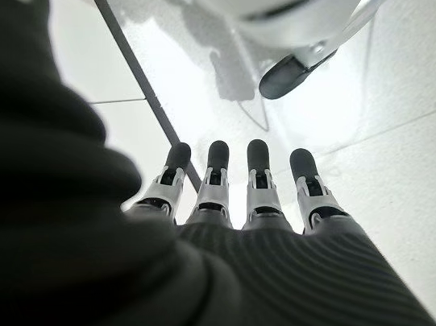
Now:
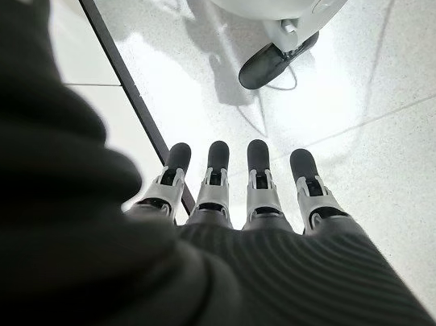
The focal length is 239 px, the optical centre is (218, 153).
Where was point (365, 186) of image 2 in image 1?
[387, 192]
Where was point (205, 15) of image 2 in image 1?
[226, 29]
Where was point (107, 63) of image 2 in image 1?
[132, 78]
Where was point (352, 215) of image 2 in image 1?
[374, 221]
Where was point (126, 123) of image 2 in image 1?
[154, 137]
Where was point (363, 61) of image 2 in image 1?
[384, 70]
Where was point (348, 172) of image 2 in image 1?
[370, 179]
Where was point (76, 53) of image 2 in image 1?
[109, 73]
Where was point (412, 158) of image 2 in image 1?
[434, 164]
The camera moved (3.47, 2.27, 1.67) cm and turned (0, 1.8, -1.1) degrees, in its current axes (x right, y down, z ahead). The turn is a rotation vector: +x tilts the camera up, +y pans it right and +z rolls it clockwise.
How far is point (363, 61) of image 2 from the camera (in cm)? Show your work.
Same point in image 1: (384, 70)
Lens distortion: small
Without the rotation = (384, 70) rotated by (0, -1.8, 1.1) degrees = (375, 75)
Disparity in y = 75 - 61 = 14 px
Pixels from centre = 75 - 153 = -78 px
Depth = (focal length · move down - pixels from centre · move ahead) / disparity = (239 · 2.27 - (-78) · 1.67) / 14 = (542.53 - (-130.26)) / 14 = 672.79 / 14 = 48.1 cm
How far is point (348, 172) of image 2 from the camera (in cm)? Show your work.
Same point in image 1: (370, 179)
Lens distortion: small
Without the rotation = (370, 179) rotated by (0, -1.8, 1.1) degrees = (359, 181)
Disparity in x = 359 - 348 = 11 px
Pixels from centre = 359 - 218 = 141 px
Depth = (focal length · move right - pixels from centre · move ahead) / disparity = (239 · 3.47 - 141 · 1.67) / 11 = (829.33 - 235.47) / 11 = 593.86 / 11 = 54.0 cm
